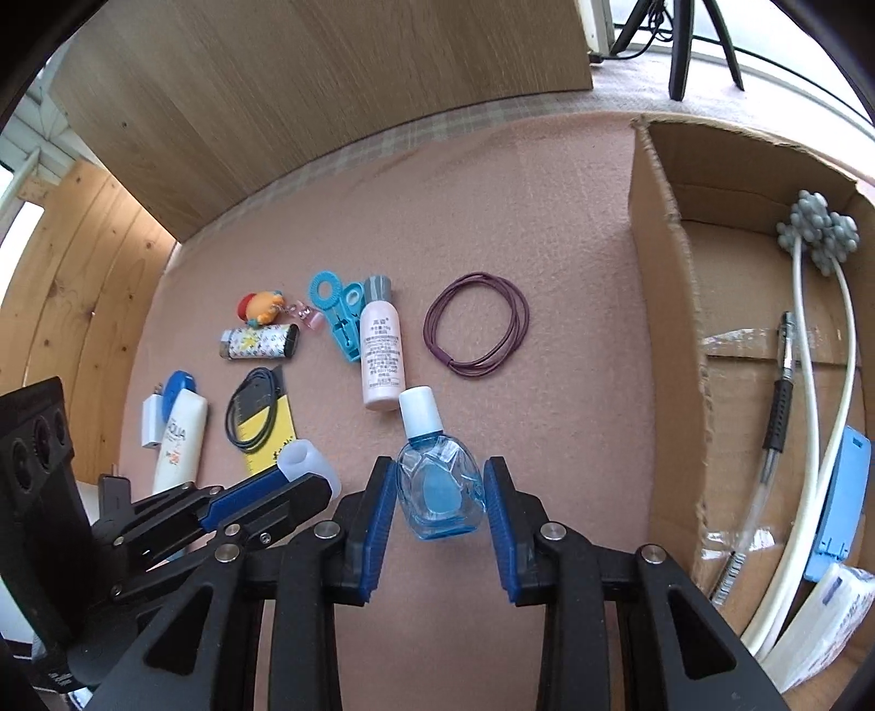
<question>How wide is the pink bottle seen at column 379, row 356 from the gripper's point of view?</question>
<answer>0.8 inches</answer>
<question>What is the distance between the cardboard box seen at column 664, row 339 and the light blue clip seen at column 342, row 320, measured point to point?</question>
<answer>5.9 inches</answer>
<question>Tell me the distance between the pink bottle seen at column 379, row 356 and the little blue bottle seen at column 437, row 486.</question>
<answer>2.7 inches</answer>
